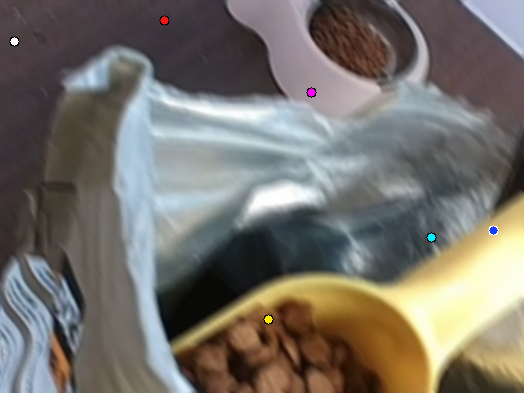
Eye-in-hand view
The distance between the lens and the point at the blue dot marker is 12.9 cm.
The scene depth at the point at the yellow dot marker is 12.9 cm.
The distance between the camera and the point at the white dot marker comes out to 45.5 cm.
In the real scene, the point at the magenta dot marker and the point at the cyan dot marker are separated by 32.1 cm, point to point.
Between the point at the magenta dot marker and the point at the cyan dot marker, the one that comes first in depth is the point at the cyan dot marker.
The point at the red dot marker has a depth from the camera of 50.8 cm.
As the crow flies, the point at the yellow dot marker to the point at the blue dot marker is 6.0 cm.
